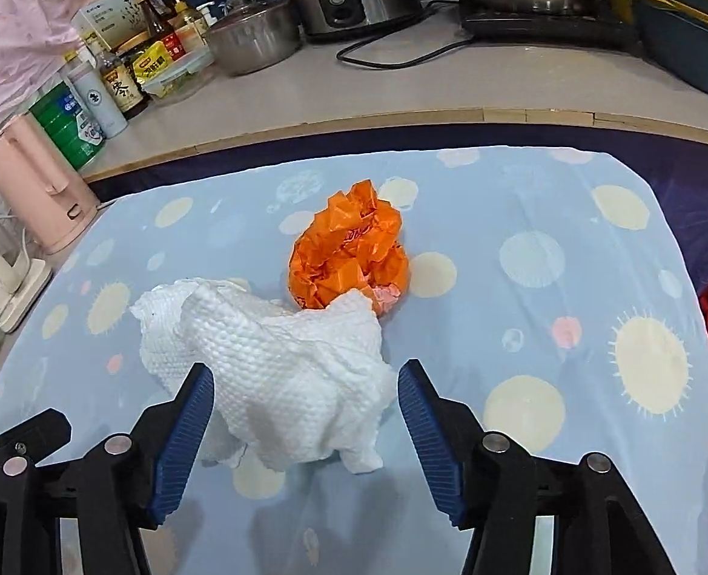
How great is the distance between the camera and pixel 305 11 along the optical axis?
1.774 feet

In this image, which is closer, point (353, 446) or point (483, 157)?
point (353, 446)

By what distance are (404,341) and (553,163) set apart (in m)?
0.217

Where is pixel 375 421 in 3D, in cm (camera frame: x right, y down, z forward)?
(1.3, 7.0, 18.8)

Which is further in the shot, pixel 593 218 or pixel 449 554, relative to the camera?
pixel 593 218

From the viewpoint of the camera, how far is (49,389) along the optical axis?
0.263 metres

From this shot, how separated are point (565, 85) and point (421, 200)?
23.4 cm

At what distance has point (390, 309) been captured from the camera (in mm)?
238

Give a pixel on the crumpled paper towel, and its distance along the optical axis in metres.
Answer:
[286,373], 0.153 metres

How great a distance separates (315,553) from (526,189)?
29.1 cm

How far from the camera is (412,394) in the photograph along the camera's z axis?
10.8 centimetres

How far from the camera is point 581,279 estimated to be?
0.215 m

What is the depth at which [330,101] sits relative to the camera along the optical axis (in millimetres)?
407

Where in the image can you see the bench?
(545, 294)

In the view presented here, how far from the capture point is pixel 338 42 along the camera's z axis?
58.5cm

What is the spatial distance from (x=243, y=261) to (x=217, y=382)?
0.167 m

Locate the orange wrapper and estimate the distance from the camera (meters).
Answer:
[346, 258], 0.220 meters

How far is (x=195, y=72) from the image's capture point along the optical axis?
2.053 feet

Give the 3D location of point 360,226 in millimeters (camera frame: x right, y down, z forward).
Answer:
(4, -37, 227)
